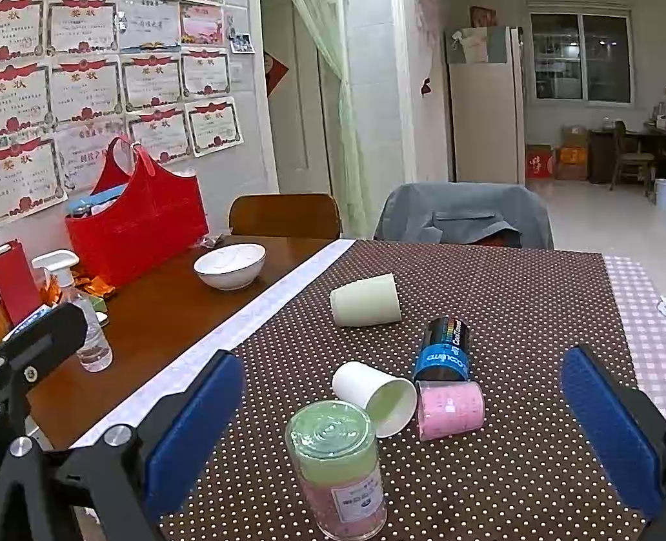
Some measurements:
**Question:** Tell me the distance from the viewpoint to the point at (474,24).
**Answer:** The camera is 331 centimeters from the point at (474,24).

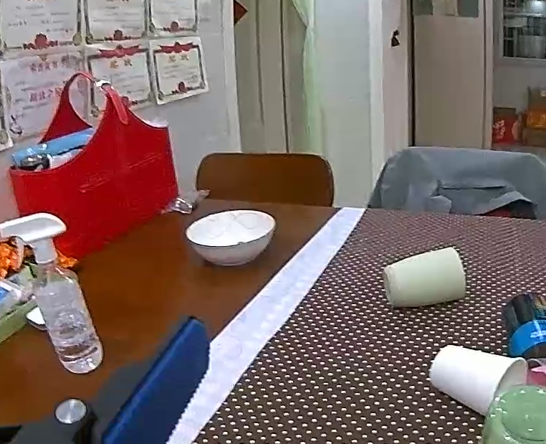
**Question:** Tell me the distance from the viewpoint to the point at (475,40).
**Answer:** The camera is 334 centimeters from the point at (475,40).

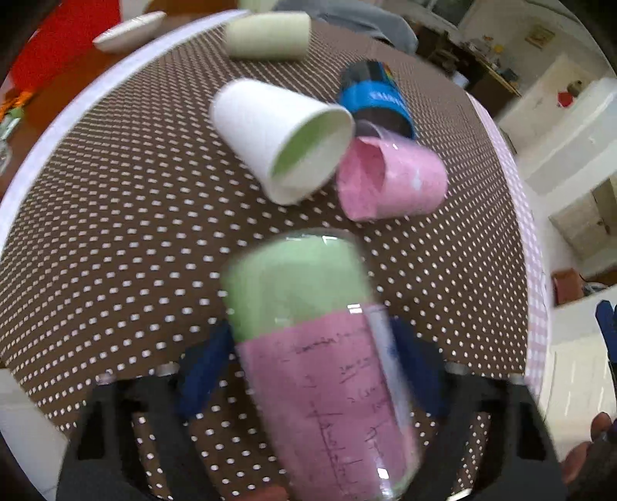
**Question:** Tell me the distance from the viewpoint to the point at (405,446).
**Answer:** The camera is 7 centimeters from the point at (405,446).

